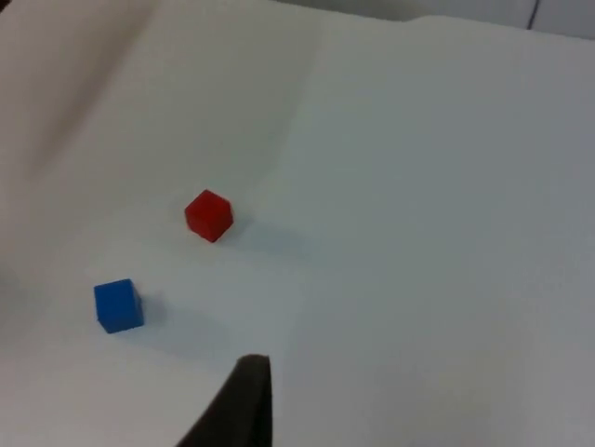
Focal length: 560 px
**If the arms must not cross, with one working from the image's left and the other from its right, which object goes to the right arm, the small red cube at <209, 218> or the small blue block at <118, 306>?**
The small red cube.

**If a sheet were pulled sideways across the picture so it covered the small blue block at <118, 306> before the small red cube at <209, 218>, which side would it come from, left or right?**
Left.

